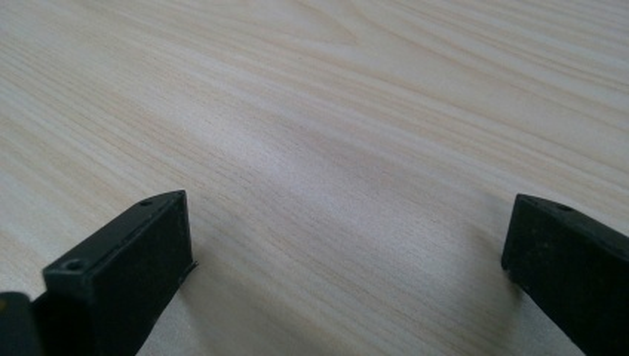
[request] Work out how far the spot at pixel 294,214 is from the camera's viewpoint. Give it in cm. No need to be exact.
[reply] 10cm
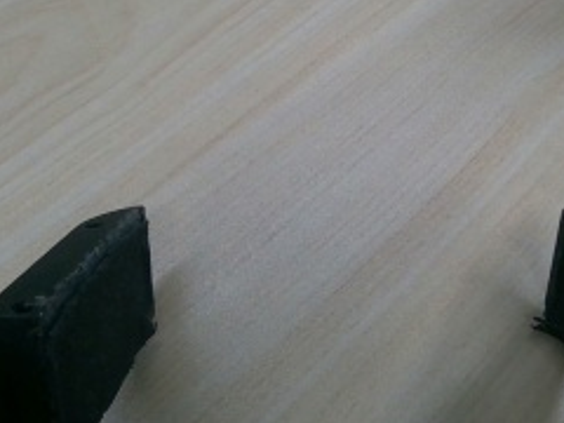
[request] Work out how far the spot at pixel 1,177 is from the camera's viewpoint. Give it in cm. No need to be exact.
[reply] 12cm
